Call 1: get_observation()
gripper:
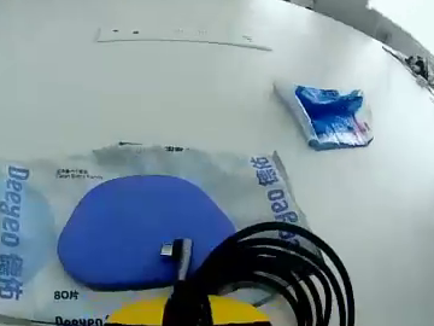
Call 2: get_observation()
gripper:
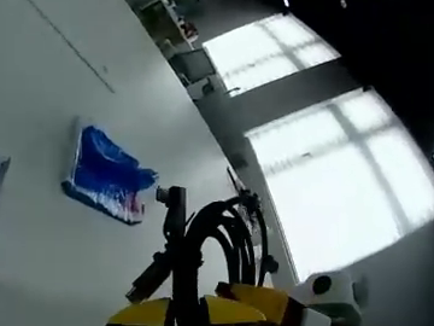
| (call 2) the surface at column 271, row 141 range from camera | 278 cm |
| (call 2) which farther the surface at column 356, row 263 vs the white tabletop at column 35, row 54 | The surface at column 356, row 263 |
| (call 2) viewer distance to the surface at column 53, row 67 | 25 cm |
